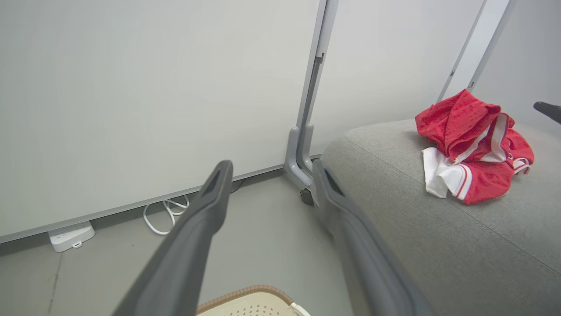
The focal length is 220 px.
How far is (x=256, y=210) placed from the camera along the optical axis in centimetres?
75.2

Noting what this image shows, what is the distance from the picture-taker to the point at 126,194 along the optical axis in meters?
0.578

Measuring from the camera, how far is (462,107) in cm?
43.4

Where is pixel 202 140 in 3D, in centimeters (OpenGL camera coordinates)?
(-22.6, 3.1, -62.7)

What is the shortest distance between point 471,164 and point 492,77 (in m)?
1.156

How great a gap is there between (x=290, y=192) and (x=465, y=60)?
1.299 metres

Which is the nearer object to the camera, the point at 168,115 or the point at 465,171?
the point at 465,171

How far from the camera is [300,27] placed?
2.040ft

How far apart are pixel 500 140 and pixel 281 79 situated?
1.764ft

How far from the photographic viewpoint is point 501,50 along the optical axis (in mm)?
1058

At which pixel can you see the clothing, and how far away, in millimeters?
[473,145], 394 millimeters

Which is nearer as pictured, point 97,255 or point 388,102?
point 97,255

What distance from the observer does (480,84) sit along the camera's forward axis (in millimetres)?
1172

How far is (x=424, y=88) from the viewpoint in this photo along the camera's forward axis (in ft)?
4.006

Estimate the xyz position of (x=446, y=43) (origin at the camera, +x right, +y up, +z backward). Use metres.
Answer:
(0.891, 0.575, -1.106)

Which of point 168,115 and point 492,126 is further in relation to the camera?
point 168,115

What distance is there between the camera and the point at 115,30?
405 mm

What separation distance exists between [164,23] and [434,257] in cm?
69.7
